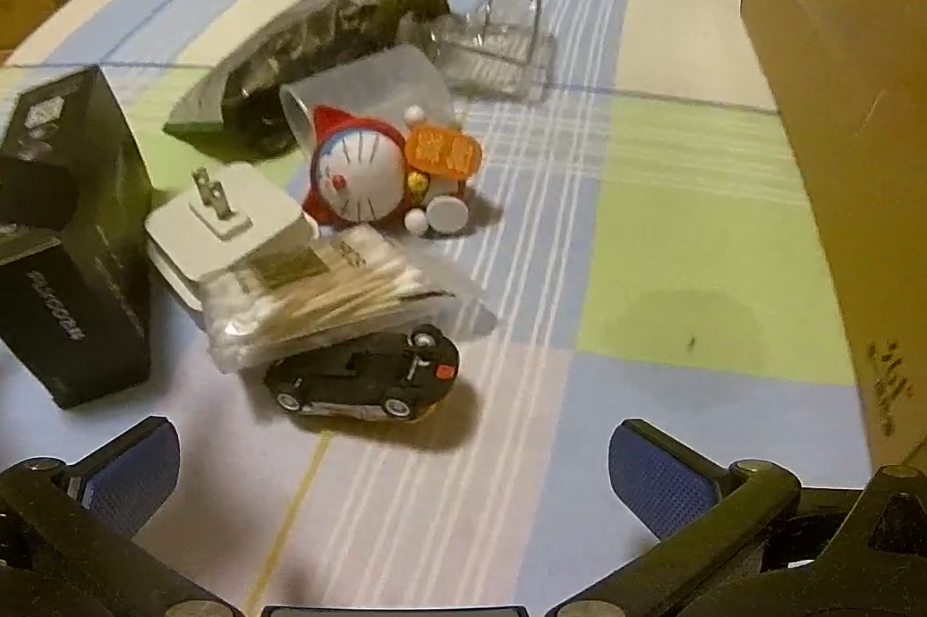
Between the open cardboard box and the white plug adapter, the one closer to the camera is the open cardboard box.
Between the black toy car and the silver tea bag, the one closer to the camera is the black toy car.
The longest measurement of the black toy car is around 63 millimetres.
